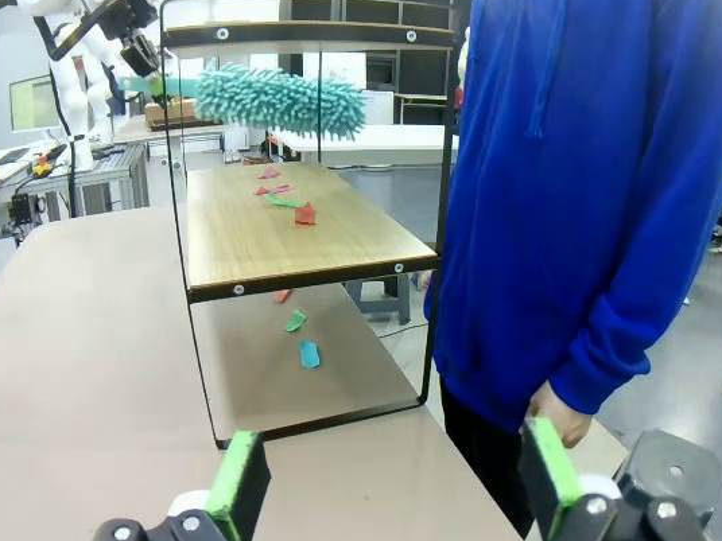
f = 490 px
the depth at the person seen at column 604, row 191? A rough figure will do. I'd estimate 40 cm.
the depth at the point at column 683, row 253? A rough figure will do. I'd estimate 35 cm.
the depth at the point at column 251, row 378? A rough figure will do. I'd estimate 50 cm.
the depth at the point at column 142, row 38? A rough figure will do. I'd estimate 65 cm.
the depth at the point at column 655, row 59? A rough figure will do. I'd estimate 34 cm.
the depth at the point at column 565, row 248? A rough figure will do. I'd estimate 44 cm.
